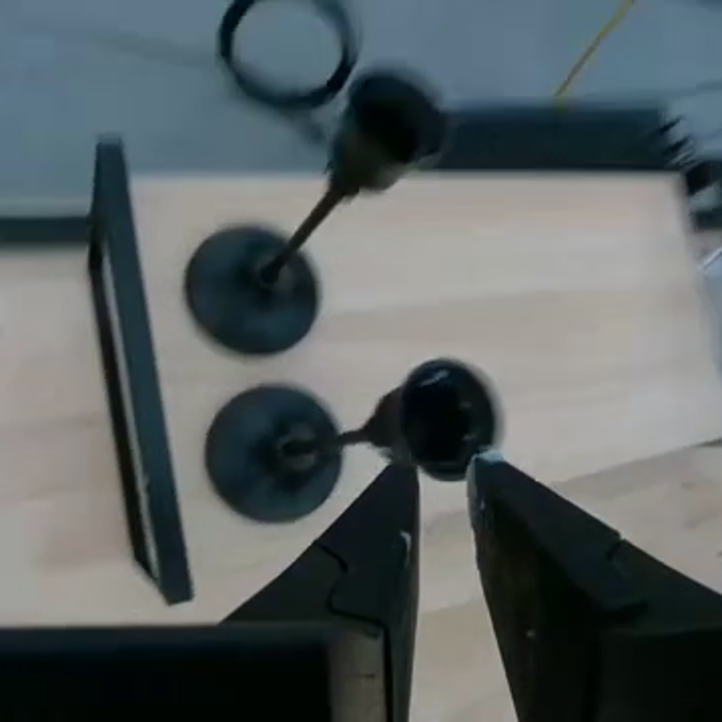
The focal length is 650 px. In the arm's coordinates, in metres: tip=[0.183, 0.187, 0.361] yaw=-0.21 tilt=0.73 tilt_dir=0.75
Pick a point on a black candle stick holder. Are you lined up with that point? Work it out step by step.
Black candle stick holder: at (251, 293)
Spot straight below the gripper: (188, 507)
Offset right in the picture ≈ 0.020 m
Offset up in the picture ≈ 0.100 m
Picture right, in the arm's axes = (cos(yaw), sin(yaw)) = (cos(-0.21), sin(-0.21)) = (0.978, -0.208)
Picture up, in the arm's axes = (-sin(yaw), cos(yaw)) = (0.208, 0.978)
Move = offset right × picture right + offset up × picture up = 0.020 × (0.978, -0.208) + 0.100 × (0.208, 0.978) = (0.040, 0.094) m
Target = tip + move = (0.183, 0.187) + (0.040, 0.094) = (0.223, 0.281) m
Distance to move = √(0.040² + 0.094²) = 0.102 m
Lined up (within 0.02 m)? 0.102 ≥ 0.02, so no
